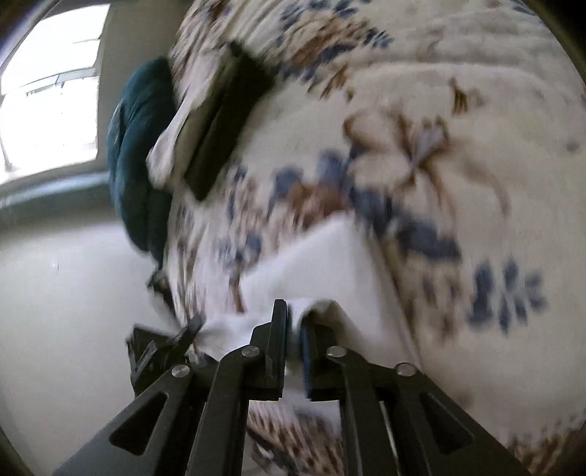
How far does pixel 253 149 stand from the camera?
313mm

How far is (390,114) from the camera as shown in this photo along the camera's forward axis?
0.527 feet

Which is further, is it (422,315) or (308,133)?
(308,133)

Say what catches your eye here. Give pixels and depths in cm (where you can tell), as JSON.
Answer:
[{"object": "dark teal cloth", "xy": [141, 154], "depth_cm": 52.7}, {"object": "white garment", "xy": [330, 264], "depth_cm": 17.9}, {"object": "window", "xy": [48, 92]}]

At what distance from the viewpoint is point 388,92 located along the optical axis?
0.156 meters

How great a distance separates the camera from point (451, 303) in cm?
14.4

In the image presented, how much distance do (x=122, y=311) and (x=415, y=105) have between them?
209.7cm

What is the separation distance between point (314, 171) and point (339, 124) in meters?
0.059

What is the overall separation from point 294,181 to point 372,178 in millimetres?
102

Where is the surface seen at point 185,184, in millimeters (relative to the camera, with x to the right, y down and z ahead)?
(-231, -132, 430)

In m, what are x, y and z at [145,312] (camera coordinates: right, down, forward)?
(-1.236, 0.554, 1.528)

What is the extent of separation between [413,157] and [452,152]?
3.5 centimetres

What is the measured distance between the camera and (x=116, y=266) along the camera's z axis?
63.08 inches

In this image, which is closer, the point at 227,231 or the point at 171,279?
the point at 227,231

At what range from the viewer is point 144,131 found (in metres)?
0.516

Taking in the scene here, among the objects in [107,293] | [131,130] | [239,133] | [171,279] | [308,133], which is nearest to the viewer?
[308,133]

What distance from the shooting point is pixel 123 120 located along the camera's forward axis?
0.610 metres

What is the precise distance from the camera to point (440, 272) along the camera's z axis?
15.1 cm
